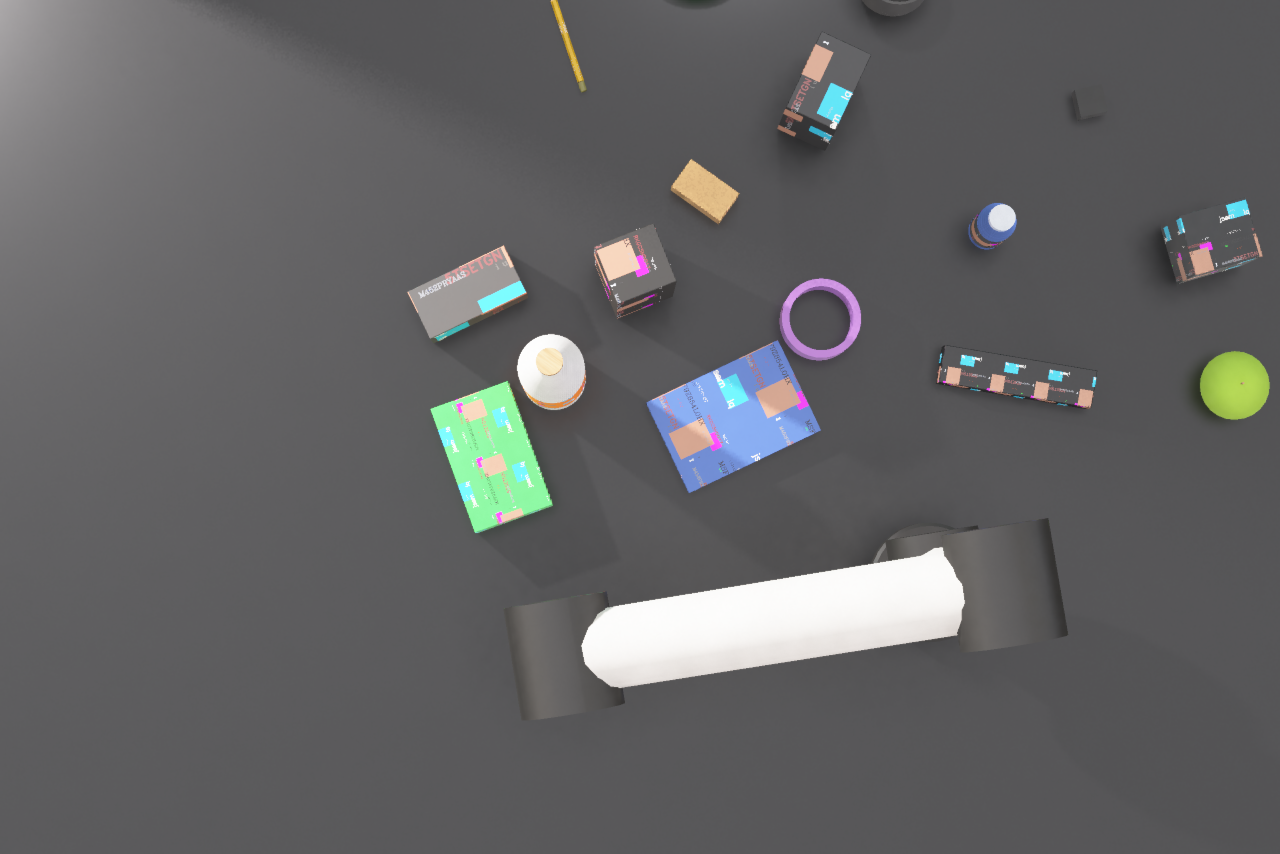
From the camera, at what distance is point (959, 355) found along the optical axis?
11.472 ft

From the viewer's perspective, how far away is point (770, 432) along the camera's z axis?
3504 millimetres

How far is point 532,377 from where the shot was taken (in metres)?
3.308

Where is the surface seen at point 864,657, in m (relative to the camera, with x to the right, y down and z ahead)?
(0.267, 0.274, 3.517)

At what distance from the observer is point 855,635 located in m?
2.920

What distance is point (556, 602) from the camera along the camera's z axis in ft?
9.811

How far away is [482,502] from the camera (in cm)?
345.7

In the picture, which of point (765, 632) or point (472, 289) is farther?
point (472, 289)

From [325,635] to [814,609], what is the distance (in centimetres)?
80.4

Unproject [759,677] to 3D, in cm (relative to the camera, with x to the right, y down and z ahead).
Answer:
(14.2, 29.8, 351.4)

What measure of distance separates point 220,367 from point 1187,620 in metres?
1.192

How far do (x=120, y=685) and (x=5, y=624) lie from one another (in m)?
0.155

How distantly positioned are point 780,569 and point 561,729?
1.058 feet

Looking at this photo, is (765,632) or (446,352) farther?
(446,352)

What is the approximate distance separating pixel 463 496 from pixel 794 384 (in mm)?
415

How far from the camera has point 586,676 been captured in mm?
2991

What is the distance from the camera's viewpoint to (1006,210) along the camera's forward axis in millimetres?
3400

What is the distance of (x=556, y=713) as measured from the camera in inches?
117.62

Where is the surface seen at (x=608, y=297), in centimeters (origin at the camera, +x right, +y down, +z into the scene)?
(-3.8, -15.5, 352.7)

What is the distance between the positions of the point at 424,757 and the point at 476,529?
28.4 centimetres

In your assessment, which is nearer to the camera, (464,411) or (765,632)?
(765,632)
